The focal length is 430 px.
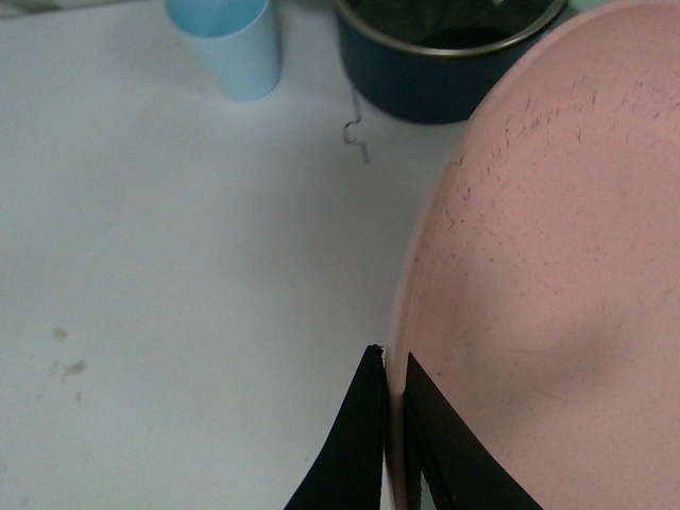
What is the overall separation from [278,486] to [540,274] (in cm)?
23.5

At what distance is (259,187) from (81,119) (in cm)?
17.7

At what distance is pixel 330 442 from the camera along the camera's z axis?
0.070 metres

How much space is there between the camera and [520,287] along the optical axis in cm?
13.2

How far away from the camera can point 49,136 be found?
368 mm

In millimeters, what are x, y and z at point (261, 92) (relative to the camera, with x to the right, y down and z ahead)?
(-66, -143, 361)

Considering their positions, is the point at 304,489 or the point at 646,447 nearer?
the point at 304,489

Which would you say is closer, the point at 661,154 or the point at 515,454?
the point at 515,454

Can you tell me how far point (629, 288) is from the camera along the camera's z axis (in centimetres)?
14.8

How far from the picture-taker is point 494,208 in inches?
5.04

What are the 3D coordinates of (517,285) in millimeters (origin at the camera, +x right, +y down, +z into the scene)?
(55, 8, 132)

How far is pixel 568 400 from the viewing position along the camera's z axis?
5.40 inches

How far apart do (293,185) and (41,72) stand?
264mm

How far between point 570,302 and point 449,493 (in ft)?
0.332

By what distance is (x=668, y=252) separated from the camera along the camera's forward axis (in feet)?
0.511

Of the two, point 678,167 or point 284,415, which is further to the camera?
point 284,415

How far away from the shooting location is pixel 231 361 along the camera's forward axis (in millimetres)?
308

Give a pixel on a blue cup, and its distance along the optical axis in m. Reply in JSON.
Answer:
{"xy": [230, 43], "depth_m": 0.286}
